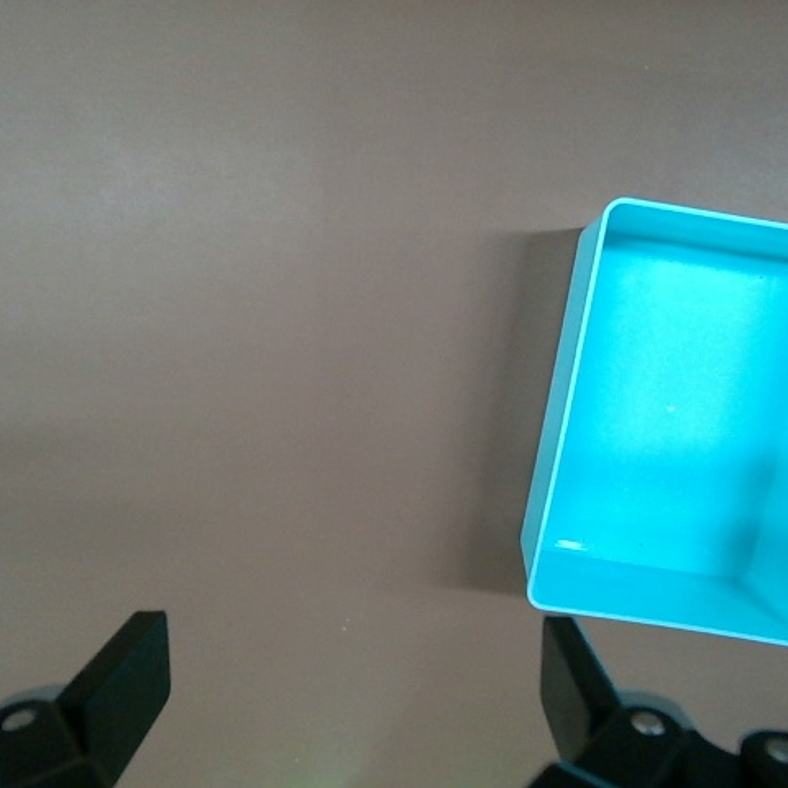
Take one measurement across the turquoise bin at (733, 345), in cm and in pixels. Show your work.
Real size ≈ 31.7 cm
Edge pixels: (680, 628), (758, 220)
Apparent size = sqrt((758 - 680)^2 + (628 - 220)^2) = 415 px
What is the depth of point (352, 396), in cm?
58.1
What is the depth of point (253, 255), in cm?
56.2
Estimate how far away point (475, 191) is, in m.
0.549
